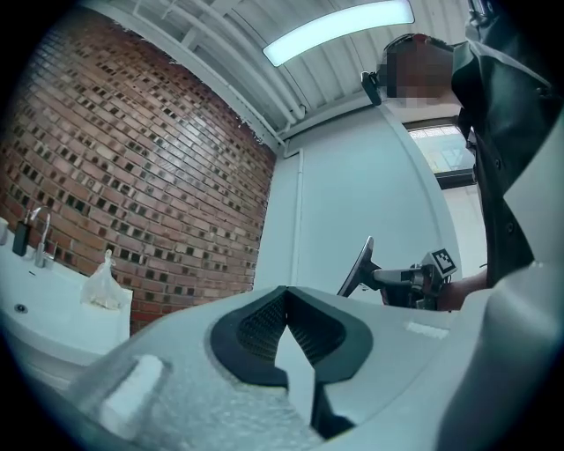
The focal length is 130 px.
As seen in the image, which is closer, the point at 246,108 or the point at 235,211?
the point at 235,211

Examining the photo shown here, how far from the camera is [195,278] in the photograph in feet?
2.262

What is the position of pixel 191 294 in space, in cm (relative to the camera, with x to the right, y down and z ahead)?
(-55.7, 44.0, 64.8)

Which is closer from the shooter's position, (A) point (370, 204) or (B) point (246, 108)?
(A) point (370, 204)

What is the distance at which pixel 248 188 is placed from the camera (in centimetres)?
115.3

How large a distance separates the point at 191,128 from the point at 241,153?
18.81 inches

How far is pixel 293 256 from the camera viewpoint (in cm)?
92.6

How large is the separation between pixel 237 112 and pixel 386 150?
4.723ft

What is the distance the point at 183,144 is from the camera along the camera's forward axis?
69.0cm

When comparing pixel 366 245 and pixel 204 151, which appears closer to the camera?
pixel 366 245

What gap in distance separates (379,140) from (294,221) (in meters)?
1.015

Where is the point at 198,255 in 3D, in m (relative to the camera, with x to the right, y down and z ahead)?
(-0.534, 0.208, 0.735)

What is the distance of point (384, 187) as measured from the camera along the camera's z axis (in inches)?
29.78

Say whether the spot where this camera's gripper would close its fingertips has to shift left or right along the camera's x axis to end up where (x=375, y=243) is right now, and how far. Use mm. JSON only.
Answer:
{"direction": "right", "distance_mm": 523}

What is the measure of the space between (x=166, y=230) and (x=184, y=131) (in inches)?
26.76

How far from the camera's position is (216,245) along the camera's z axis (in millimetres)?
845

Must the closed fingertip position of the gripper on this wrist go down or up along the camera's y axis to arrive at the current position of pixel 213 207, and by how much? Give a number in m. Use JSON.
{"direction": "up", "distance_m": 0.154}

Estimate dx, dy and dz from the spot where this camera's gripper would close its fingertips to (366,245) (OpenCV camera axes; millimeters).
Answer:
(189, 4, 180)

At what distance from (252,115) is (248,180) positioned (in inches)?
33.90

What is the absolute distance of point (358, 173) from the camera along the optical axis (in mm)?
909

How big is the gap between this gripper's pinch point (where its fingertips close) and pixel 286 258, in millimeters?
894

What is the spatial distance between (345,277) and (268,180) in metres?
1.180

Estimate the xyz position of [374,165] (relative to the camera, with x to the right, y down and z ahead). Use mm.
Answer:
(678, -430, 852)

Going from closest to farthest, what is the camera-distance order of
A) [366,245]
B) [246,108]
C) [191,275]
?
[366,245] < [191,275] < [246,108]

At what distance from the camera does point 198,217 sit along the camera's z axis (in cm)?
76.7

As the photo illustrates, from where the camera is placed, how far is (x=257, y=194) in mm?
1253

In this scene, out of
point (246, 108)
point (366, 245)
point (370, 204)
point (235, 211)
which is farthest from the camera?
point (246, 108)
